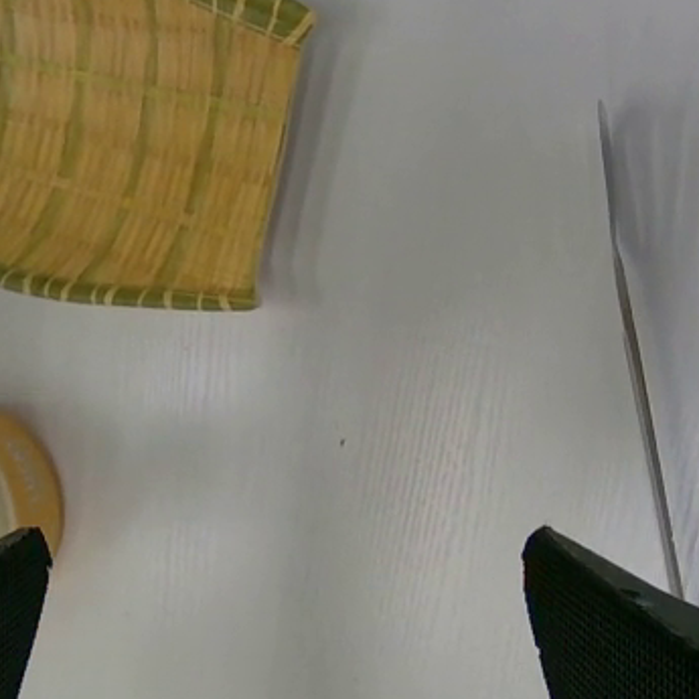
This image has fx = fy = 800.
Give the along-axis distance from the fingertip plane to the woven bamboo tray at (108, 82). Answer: 30.2 cm
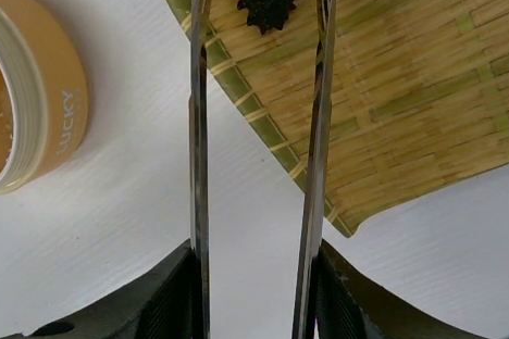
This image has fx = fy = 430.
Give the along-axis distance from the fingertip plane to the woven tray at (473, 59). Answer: 7.5 cm
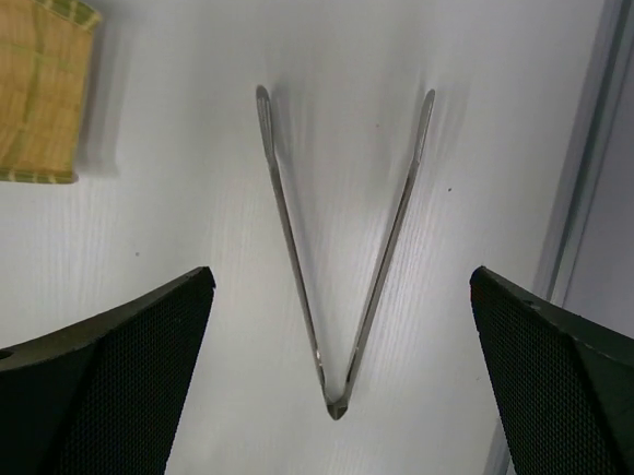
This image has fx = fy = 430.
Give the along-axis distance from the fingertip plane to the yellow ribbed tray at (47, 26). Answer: 21.8 cm
